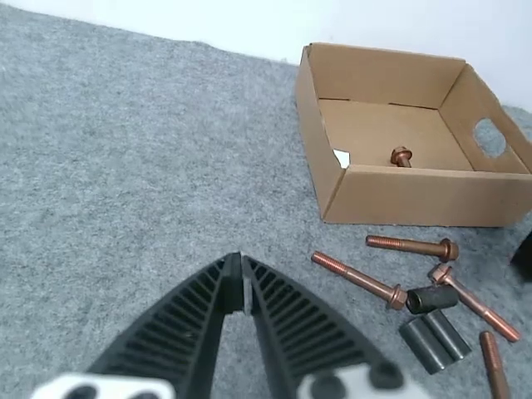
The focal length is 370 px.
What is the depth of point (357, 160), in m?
0.380
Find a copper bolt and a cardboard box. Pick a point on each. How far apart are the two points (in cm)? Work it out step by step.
Copper bolt: at (394, 295), depth ≈ 27.3 cm
Cardboard box: at (368, 101), depth ≈ 44.9 cm
Gap across the image ≈ 18.9 cm
Depth gap = 44.9 - 27.3 = 17.6 cm
Distance = sqrt(gap across the image^2 + depth gap^2) = sqrt(18.9^2 + 17.6^2) = 25.8 cm
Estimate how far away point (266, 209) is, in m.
0.322
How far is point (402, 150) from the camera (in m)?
0.372
